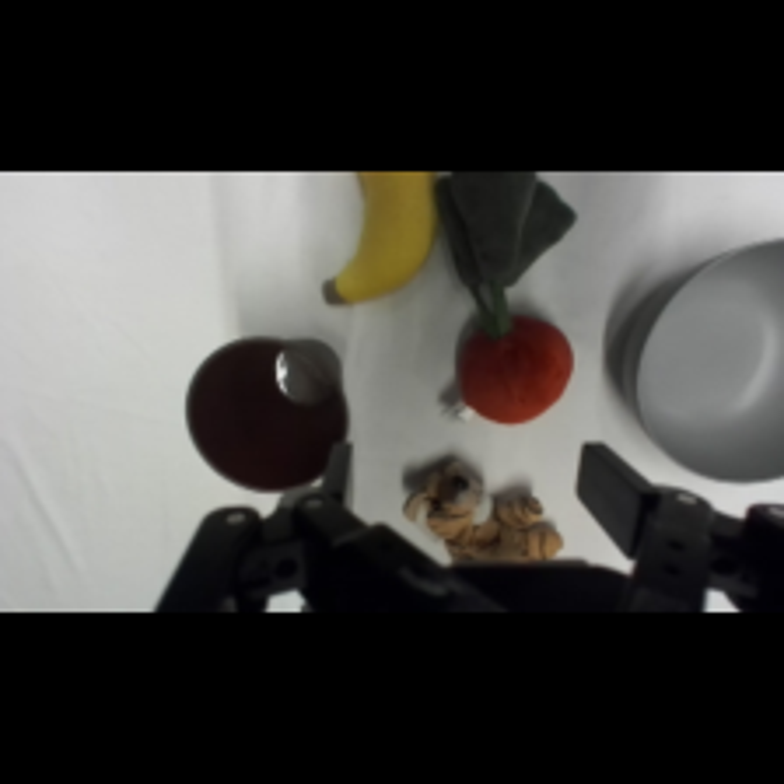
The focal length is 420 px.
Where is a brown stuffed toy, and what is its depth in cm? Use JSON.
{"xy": [474, 526], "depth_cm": 35.1}
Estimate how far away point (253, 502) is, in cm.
39.4
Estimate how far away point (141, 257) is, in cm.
33.9
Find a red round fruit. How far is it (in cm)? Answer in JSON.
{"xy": [512, 379], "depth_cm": 29.5}
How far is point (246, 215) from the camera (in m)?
0.329
